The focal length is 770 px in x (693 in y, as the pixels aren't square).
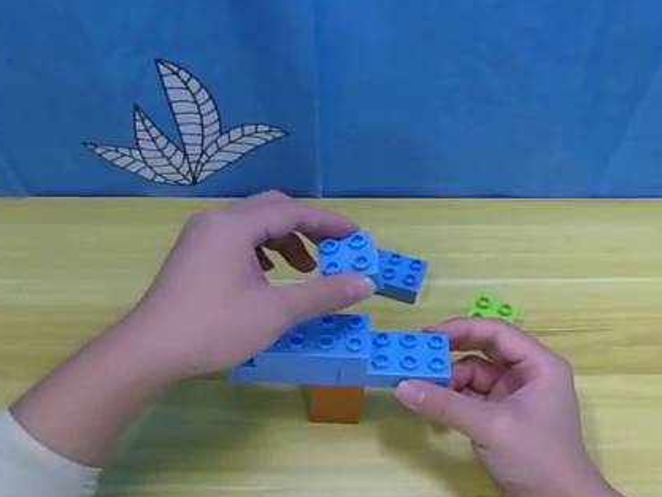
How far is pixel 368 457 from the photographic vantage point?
0.49 metres

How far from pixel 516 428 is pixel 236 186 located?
1.059ft

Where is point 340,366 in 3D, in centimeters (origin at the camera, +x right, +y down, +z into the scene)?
(0.5, 7.4, 44.0)

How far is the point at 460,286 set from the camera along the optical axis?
575 millimetres

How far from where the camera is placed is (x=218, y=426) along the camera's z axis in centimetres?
50.1

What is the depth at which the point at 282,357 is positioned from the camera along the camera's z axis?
43.5 centimetres

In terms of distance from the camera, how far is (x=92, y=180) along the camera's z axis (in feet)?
2.04

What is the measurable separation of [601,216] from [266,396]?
332 mm

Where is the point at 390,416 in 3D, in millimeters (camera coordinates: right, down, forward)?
(39, 122, 505)

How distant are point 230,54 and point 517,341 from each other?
0.935ft

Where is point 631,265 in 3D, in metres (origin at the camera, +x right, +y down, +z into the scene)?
(0.234, 0.015, 0.594)

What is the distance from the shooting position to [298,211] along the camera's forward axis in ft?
1.34

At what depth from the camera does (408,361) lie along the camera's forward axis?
44.5cm

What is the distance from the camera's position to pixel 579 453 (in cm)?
42.8

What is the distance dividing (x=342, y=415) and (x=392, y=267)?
0.12 metres

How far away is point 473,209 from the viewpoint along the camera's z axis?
665 mm
